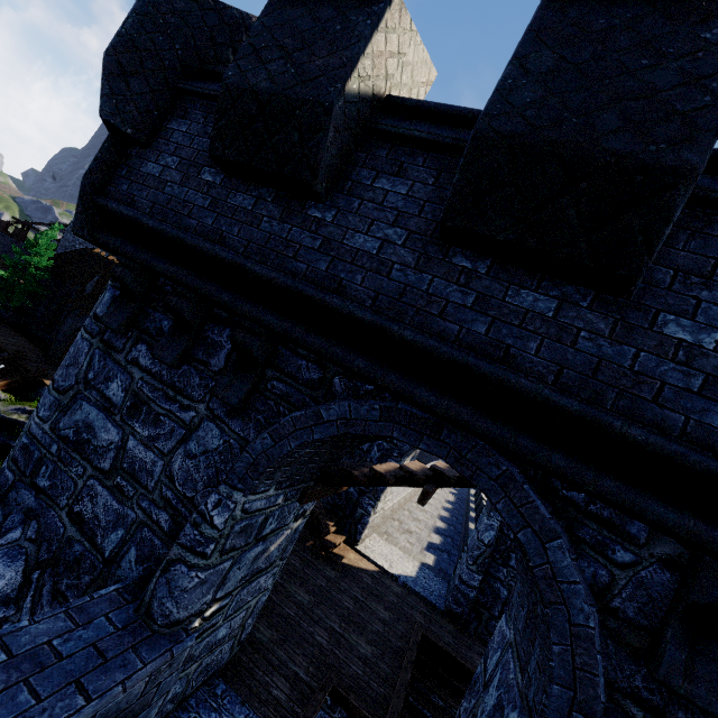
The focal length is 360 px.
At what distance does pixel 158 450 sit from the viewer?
3.93m

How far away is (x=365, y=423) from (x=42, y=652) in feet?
9.71

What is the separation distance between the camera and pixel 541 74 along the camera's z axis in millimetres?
2455

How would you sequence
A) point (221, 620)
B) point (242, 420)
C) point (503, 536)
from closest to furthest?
point (242, 420) → point (221, 620) → point (503, 536)

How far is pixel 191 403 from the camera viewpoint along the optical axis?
3943 mm

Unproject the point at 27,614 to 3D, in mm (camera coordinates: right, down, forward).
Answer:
(-3531, 2719, 3824)

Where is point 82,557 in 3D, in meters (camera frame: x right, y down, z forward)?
(-3.02, 2.16, 3.92)

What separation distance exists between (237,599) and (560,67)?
5.97 m

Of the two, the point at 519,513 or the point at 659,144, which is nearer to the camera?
the point at 659,144

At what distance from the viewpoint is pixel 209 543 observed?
132 inches

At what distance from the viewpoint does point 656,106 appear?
7.16ft

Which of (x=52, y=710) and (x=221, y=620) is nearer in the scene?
(x=52, y=710)

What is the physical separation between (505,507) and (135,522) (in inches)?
146

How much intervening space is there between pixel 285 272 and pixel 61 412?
141 inches

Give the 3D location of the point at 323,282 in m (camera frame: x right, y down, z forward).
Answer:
(-0.32, -0.69, 3.21)

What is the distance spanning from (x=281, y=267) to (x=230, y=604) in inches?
155

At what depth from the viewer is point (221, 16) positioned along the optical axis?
4457mm

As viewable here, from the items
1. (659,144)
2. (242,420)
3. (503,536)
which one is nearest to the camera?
(659,144)

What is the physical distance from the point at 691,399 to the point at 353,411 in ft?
7.79

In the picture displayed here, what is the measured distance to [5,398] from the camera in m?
22.0

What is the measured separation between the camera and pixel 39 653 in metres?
2.67

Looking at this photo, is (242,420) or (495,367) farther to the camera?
(242,420)

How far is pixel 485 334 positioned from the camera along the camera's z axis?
270cm
